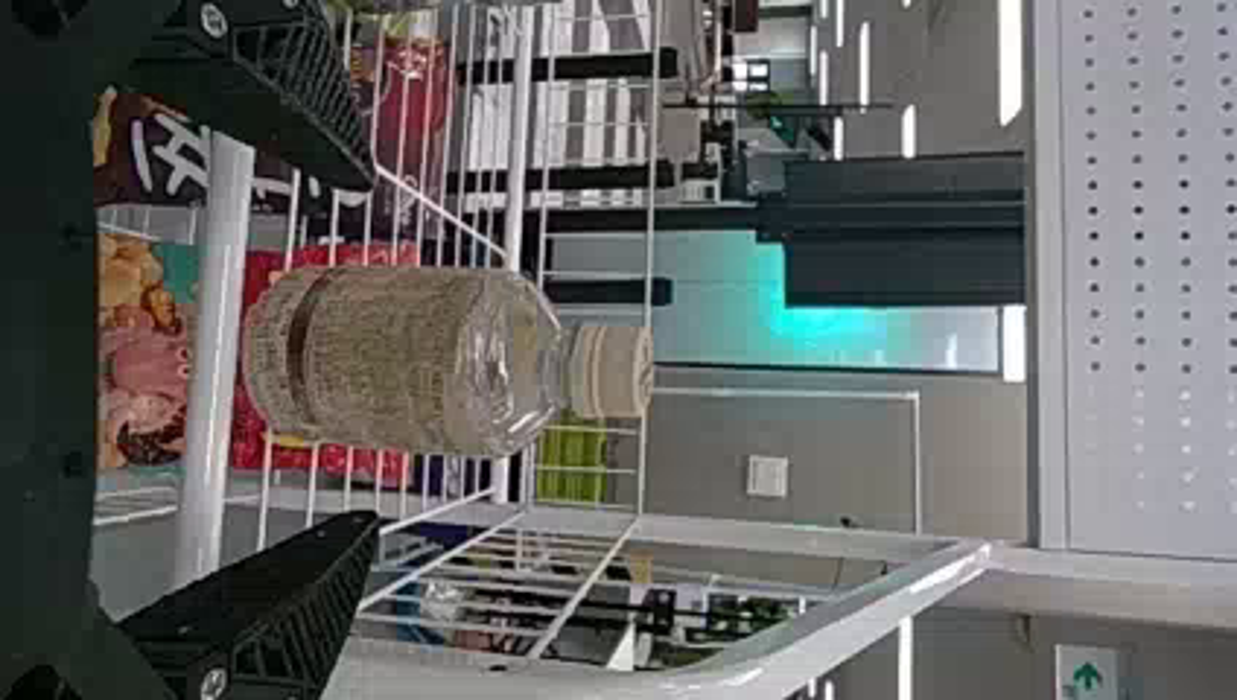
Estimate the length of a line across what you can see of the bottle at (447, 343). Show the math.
Real size ≈ 5.7 cm
Edges: (447, 269), (447, 453)
Apparent size = 453 − 269 = 184 px
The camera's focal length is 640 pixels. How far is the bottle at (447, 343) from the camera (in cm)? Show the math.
Distance from the camera = focal length × real size ÷ apparent size = 640 × 5.7 ÷ 184 = 19.8 cm
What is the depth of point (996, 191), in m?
1.280
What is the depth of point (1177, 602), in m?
1.755
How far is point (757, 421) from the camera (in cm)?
199.8
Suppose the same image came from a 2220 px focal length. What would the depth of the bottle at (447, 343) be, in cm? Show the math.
Distance from the camera = focal length × real size ÷ apparent size = 2220 × 5.7 ÷ 184 = 68.8 cm
